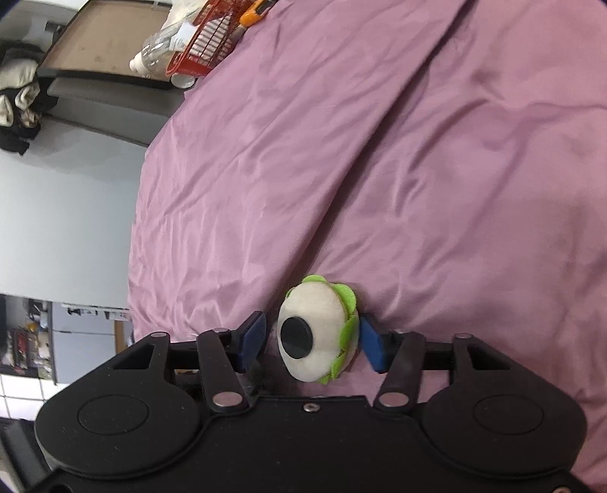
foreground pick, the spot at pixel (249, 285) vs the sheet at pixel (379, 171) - The sheet at pixel (379, 171).
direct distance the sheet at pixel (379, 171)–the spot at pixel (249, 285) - 0.12m.
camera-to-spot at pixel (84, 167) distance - 1.07m.
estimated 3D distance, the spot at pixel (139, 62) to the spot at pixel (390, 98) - 0.63m.
